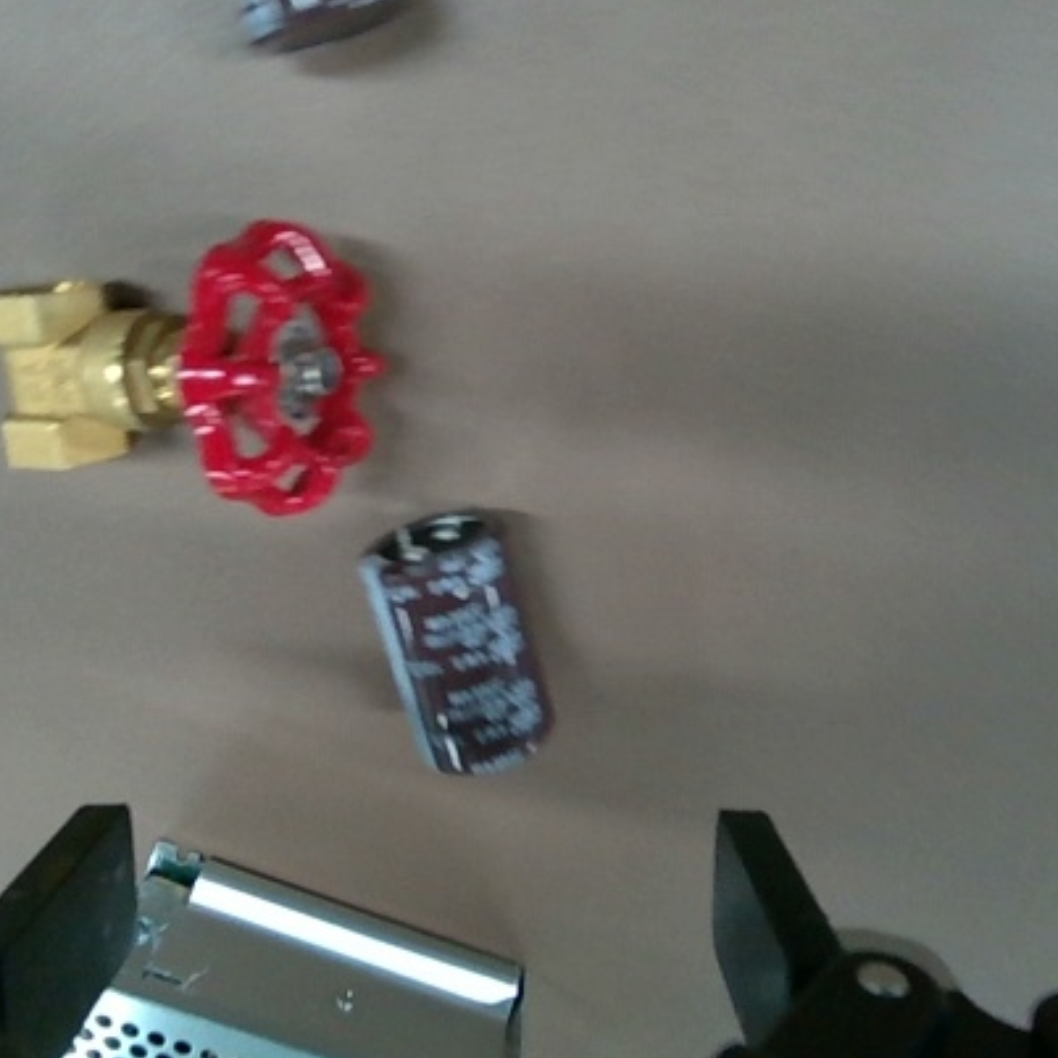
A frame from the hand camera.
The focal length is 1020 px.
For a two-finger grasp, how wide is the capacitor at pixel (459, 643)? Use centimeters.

I'd say 2.8cm.

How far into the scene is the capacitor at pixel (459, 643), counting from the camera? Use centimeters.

Somewhere near 19.9cm.

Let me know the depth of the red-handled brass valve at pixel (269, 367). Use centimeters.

The camera is 16.5cm from the red-handled brass valve at pixel (269, 367).

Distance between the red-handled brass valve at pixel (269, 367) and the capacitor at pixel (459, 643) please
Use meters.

Around 0.067m, point to point.

